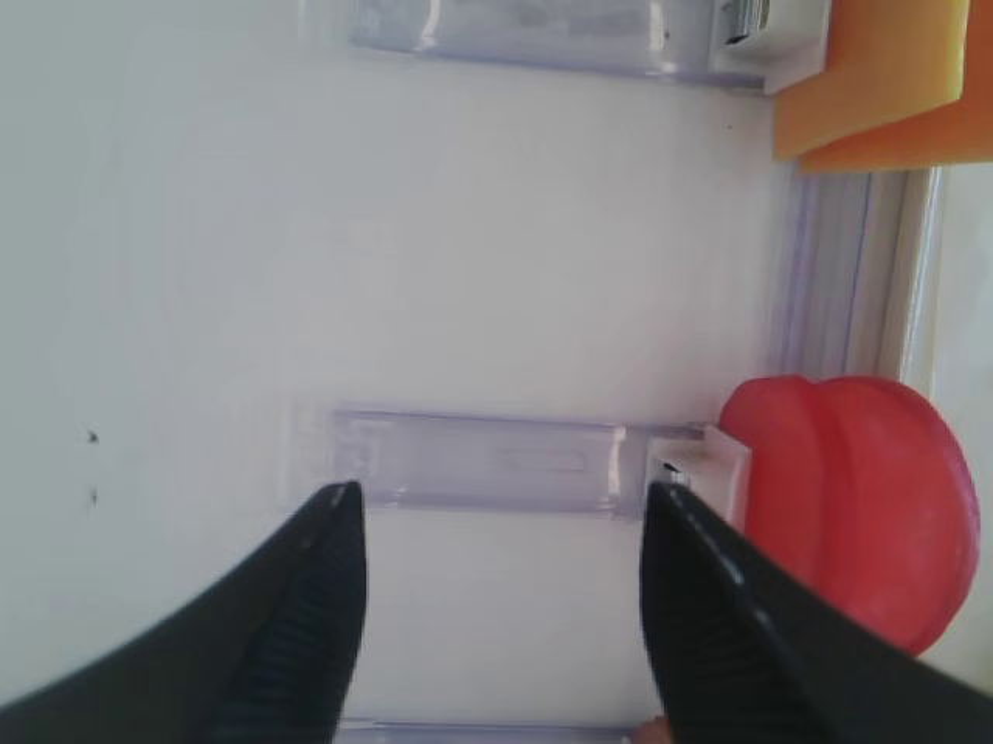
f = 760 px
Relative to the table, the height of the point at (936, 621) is 8.2 centimetres.
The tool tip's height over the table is 14.1 centimetres.
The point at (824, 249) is 0.0 centimetres above the table.
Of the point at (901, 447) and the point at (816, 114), the point at (816, 114) is lower.
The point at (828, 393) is 6.1 centimetres above the table.
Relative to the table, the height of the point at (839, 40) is 4.8 centimetres.
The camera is 25.8 centimetres above the table.
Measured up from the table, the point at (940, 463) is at 7.7 centimetres.
